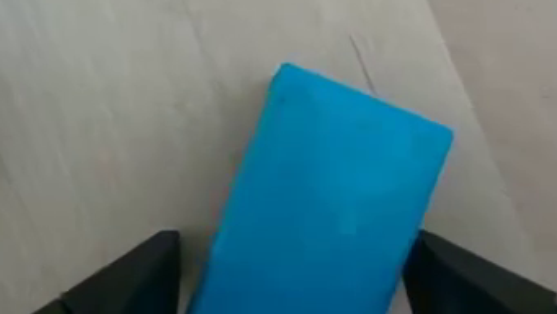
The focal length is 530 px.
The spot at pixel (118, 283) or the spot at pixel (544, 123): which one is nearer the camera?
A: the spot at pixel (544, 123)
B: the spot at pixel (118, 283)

B

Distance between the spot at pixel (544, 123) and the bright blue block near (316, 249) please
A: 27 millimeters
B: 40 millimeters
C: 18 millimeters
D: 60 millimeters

D

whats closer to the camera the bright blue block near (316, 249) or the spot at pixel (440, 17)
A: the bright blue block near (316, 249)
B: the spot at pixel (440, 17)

A

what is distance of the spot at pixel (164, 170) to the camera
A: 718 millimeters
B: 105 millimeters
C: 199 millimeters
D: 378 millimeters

B

